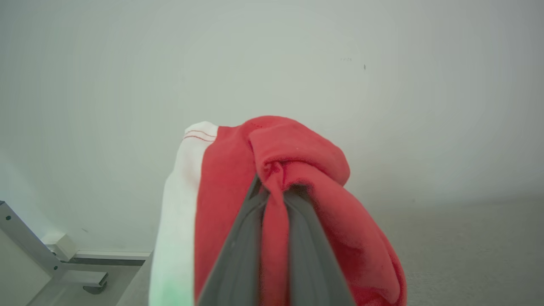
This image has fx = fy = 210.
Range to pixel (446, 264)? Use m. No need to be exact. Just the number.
0.29
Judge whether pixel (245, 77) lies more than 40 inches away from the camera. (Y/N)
N
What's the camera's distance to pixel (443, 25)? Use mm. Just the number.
361
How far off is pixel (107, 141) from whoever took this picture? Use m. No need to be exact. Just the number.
0.52
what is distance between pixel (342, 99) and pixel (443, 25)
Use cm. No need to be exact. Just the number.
22
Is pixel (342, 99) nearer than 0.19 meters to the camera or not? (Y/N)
N
